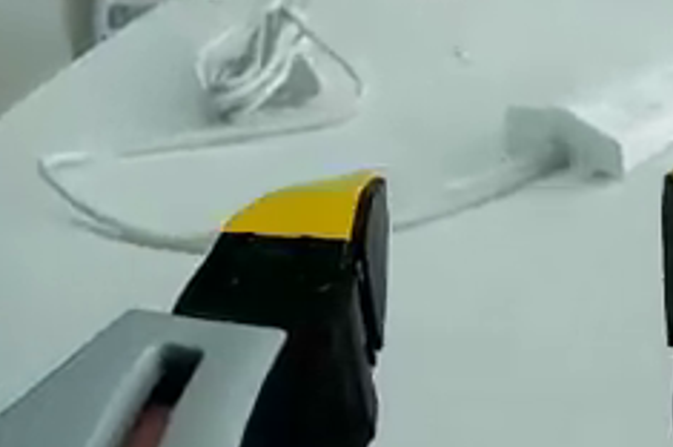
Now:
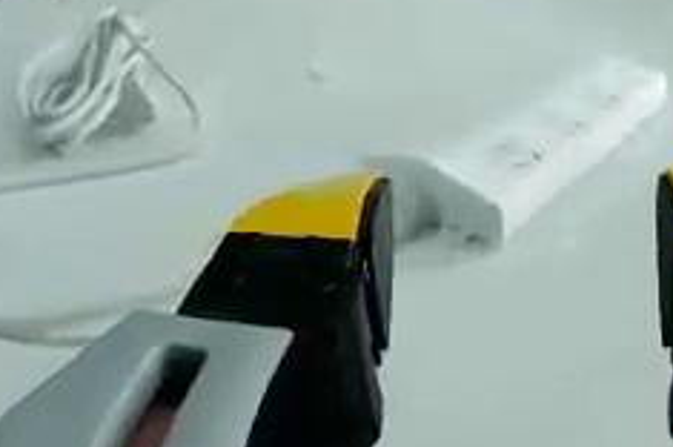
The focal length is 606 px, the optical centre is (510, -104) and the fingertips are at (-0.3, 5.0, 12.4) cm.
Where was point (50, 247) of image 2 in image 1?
[226, 187]
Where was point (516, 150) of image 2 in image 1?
[642, 102]
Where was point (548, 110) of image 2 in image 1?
[671, 72]
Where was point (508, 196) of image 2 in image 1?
[631, 137]
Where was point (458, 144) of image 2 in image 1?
[594, 96]
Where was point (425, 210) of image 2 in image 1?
[558, 153]
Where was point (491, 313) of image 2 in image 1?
[609, 231]
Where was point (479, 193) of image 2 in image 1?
[607, 135]
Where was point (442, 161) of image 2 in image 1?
[579, 109]
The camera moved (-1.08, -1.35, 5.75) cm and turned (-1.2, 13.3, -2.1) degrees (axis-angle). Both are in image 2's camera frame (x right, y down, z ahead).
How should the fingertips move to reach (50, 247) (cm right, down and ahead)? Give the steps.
Same point in image 1: (226, 187)
Lens distortion: too large to triangulate
Depth: about 18.2 cm
Right of the camera: about -21.3 cm
Down from the camera: about 16.2 cm
Offset = (right, down, depth) - fingertips = (-21.3, 16.2, 18.2) - (-0.3, 5.0, 12.4) = (-21.0, 11.2, 5.8) cm
Between the fingers? no
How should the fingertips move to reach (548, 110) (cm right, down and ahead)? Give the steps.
Same point in image 1: (671, 72)
Lens distortion: small
Without the rotation = (671, 72) rotated by (1.2, -13.3, 2.1) degrees = (520, 56)
Parallax in y = 56 - 110 = -54 px
Pixels from centre = 56 - (-104) = 160 px
Depth = (focal length * move down - pixels from centre * move ahead) / parallax = (606 * (-1.35) - 160 * 5.75) / (-54) = (-818.1 - 920) / (-54) = -1738.1 / (-54) = 32.2 cm
Right of the camera: about 2.1 cm
Down from the camera: about 11.9 cm
Offset = (right, down, depth) - fingertips = (2.1, 11.9, 32.2) - (-0.3, 5.0, 12.4) = (2.4, 6.9, 19.8) cm
Between the fingers? no
